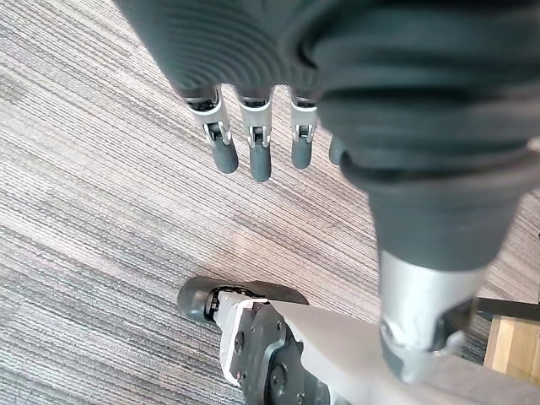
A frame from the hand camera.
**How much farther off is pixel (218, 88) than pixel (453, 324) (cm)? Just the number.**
5.1

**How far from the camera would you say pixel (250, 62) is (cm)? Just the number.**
6.8

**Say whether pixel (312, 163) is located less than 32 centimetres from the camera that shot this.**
No.

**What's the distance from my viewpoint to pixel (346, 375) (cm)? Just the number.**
8.2

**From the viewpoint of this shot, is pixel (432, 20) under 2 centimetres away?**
No.

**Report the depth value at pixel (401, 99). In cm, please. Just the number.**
4.5

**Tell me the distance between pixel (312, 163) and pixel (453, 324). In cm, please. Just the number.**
41.8

